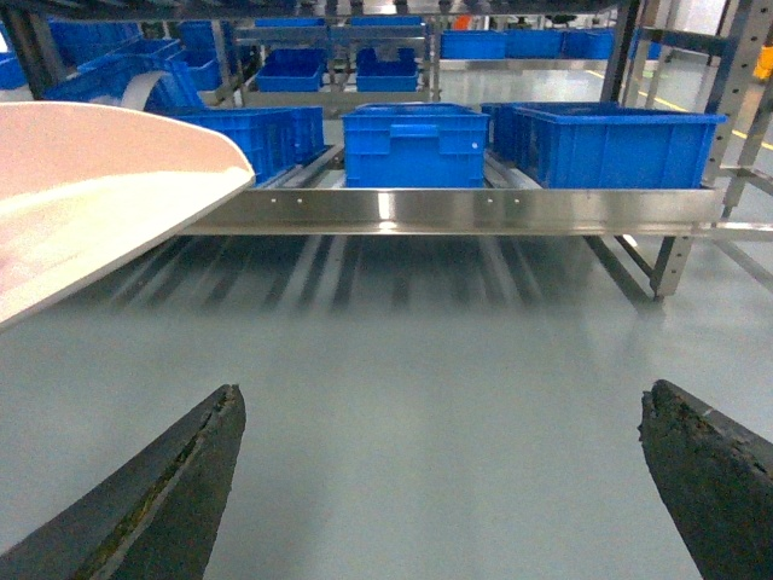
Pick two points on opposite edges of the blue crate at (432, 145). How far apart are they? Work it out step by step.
True span ≈ 30.4 cm
Opposite edges: (346, 145), (484, 145)
Span in pixels = 484 - 346 = 138 px
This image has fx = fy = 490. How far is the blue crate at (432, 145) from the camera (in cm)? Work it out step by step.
Depth = focal length * true span / span in pixels = 490 * 30.4 / 138 = 107.9 cm
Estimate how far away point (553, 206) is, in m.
1.069
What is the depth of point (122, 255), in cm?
26.5
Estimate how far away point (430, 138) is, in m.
1.063
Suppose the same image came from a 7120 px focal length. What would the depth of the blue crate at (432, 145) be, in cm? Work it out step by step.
Depth = focal length * true span / span in pixels = 7120 * 30.4 / 138 = 1568.5 cm
